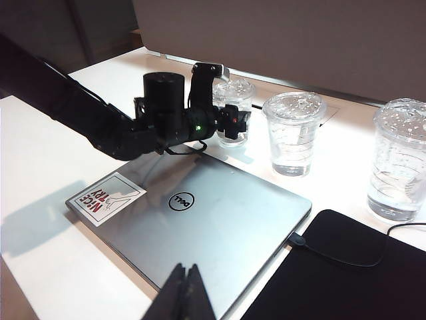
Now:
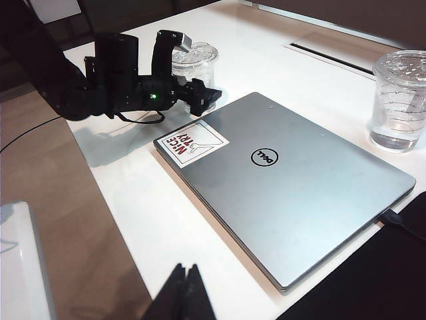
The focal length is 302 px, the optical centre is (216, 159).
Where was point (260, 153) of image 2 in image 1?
[177, 197]
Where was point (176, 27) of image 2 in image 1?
[86, 81]
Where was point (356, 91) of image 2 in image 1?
[258, 128]
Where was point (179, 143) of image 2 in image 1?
[93, 200]
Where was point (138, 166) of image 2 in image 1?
[50, 232]
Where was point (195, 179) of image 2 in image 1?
[113, 236]
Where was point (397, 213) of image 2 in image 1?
[300, 235]
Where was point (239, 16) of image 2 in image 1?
[149, 66]
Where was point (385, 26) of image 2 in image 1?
[274, 69]
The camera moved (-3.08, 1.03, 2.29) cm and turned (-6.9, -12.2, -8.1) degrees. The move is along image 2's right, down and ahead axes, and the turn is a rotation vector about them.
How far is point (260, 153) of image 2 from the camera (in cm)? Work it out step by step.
Match in image 1: (177, 197)
Lens distortion: small
Corrected for the turn = (177, 197) rotated by (6.9, 12.2, 8.1) degrees = (239, 159)
Shift in x = 239 - 260 = -21 px
Pixels from centre = 239 - 216 = 23 px
Depth = (focal length · move right - pixels from centre · move ahead) / shift = (302 · (-3.08) - 23 · 2.29) / (-21) = (-930.16 - 52.67) / (-21) = -982.83 / (-21) = 46.8 cm
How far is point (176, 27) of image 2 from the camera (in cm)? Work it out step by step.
Match in image 1: (86, 81)
Lens distortion: small
Corrected for the turn = (86, 81) rotated by (6.9, 12.2, 8.1) degrees = (167, 34)
Shift in x = 167 - 176 = -9 px, too small to triangulate
Estimated depth ≈ 101.0 cm
